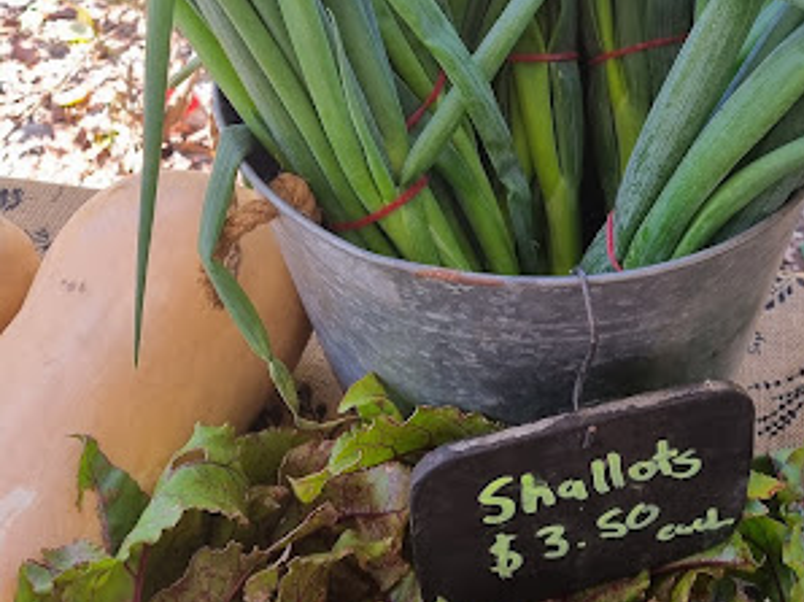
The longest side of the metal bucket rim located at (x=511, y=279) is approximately 24.8 cm.
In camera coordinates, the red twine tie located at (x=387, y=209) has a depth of 84.4 cm.
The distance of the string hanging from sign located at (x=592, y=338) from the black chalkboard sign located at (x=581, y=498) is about 9.2 cm.
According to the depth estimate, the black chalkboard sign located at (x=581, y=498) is 85.1 cm from the camera.
